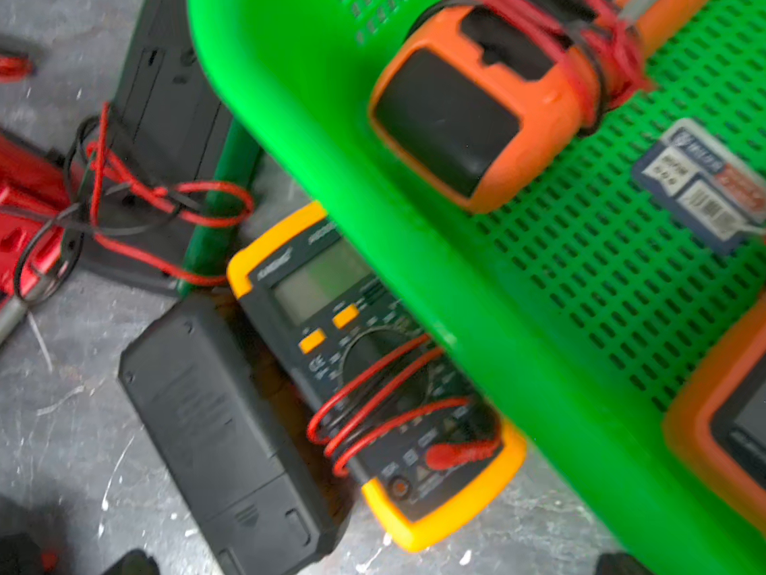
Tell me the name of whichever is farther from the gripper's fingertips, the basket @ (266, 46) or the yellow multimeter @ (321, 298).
the basket

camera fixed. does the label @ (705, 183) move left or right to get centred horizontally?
left

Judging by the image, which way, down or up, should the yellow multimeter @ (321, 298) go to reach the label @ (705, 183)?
up

